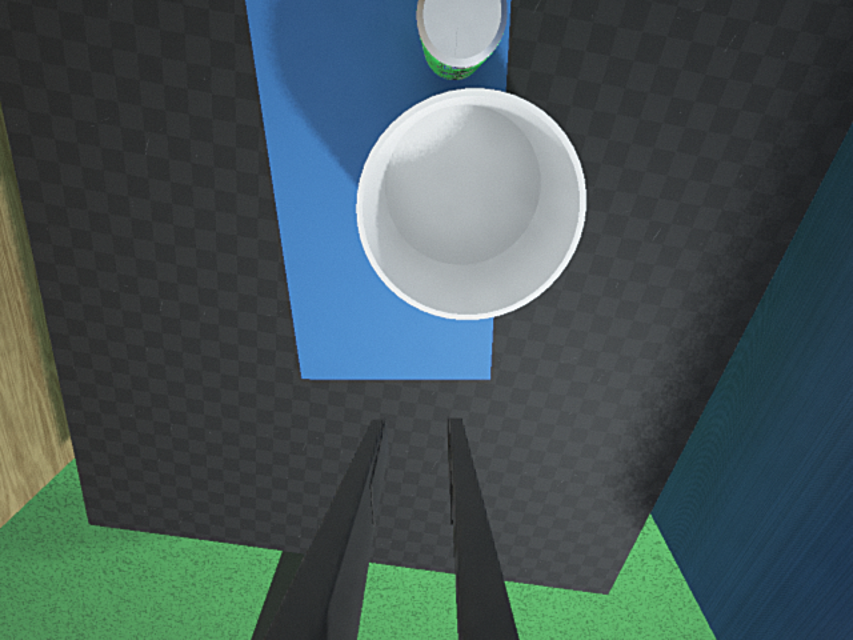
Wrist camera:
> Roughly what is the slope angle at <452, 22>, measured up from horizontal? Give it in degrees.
Approximately 0 degrees
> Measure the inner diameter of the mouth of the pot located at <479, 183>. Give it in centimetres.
Approximately 15.3 centimetres
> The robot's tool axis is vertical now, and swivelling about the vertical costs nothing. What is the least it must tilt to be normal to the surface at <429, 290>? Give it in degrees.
Approximately 89 degrees
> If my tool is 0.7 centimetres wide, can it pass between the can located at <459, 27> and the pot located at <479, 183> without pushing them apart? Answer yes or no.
Yes
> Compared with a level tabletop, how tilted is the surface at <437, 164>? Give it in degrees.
Approximately 0 degrees
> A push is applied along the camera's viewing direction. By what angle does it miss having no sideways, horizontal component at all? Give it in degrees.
Approximately 25 degrees
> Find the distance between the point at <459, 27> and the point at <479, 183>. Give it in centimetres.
Approximately 16.7 centimetres
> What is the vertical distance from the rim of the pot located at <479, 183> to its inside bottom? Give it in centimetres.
Approximately 11.6 centimetres
